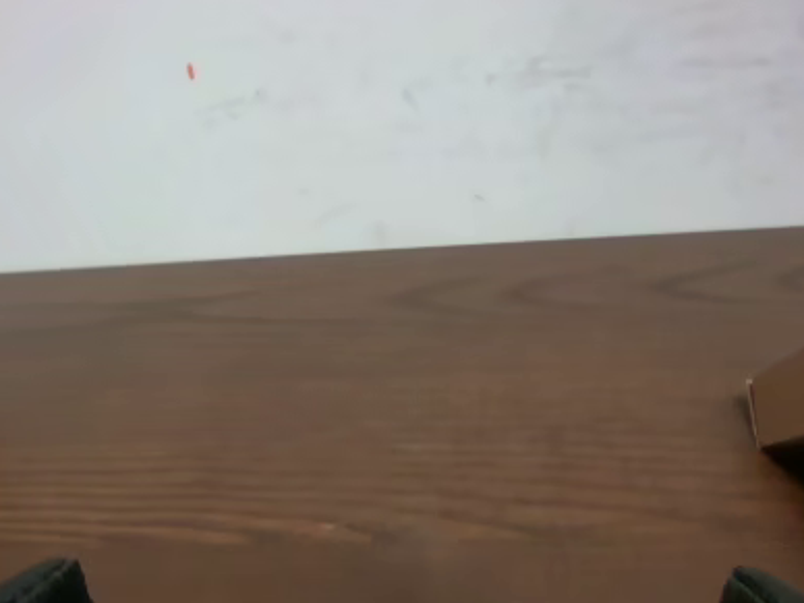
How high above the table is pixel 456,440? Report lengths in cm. Approximately 0.0 cm.
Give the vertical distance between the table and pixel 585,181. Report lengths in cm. Approximately 5.4 cm.
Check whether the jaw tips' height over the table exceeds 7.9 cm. Yep.
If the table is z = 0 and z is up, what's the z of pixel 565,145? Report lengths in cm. Approximately 8.6 cm.
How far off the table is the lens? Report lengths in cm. Approximately 25.0 cm.
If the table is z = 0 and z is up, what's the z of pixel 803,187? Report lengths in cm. Approximately 3.7 cm.
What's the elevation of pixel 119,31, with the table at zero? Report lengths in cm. Approximately 20.2 cm.
